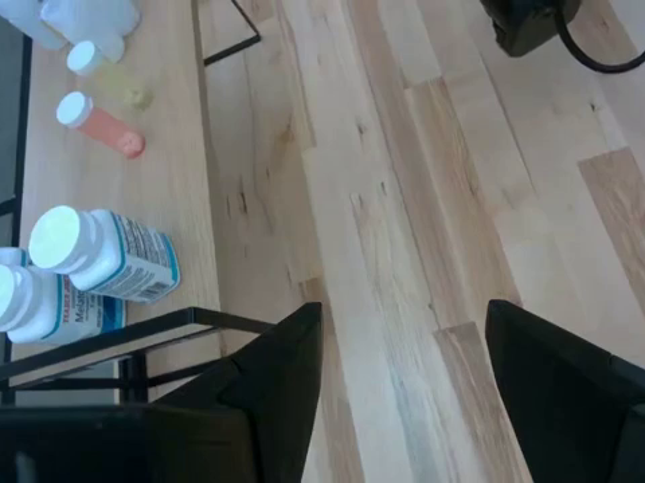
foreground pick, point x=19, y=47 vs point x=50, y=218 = point x=50, y=218
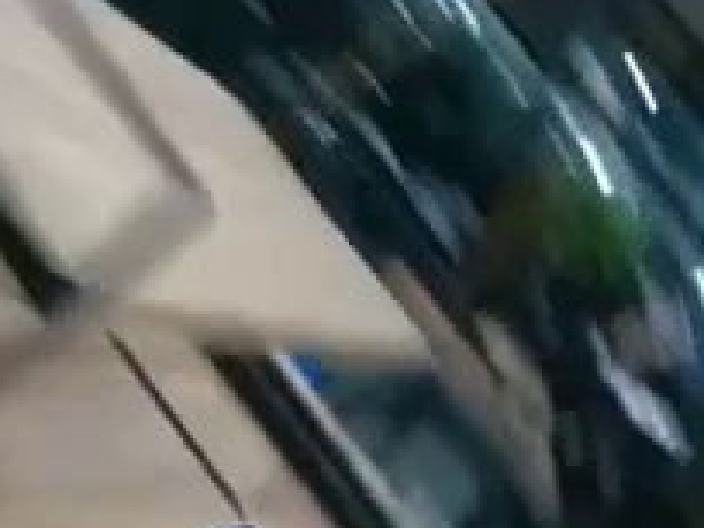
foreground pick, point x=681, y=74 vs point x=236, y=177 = point x=236, y=177
